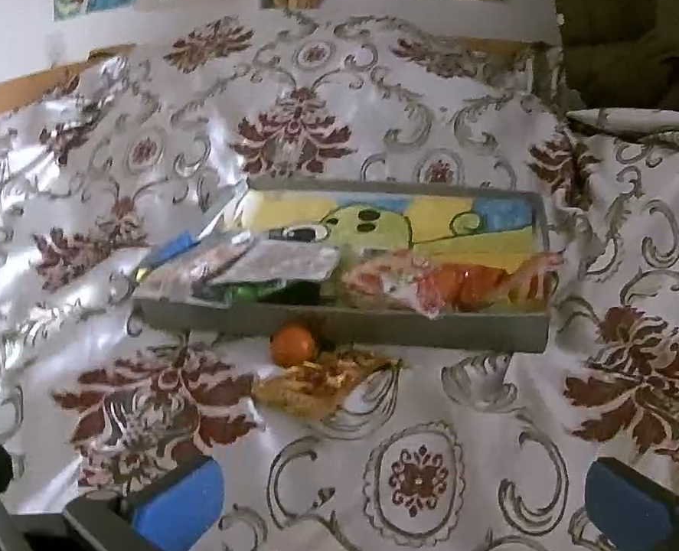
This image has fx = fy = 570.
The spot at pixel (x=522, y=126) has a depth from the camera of 28.9 in.
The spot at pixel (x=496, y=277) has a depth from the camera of 16.8 in.
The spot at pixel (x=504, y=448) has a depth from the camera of 11.8 in.
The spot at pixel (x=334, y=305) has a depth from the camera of 18.0 in.
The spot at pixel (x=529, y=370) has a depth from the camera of 14.9 in.
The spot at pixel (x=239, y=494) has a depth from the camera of 12.3 in.
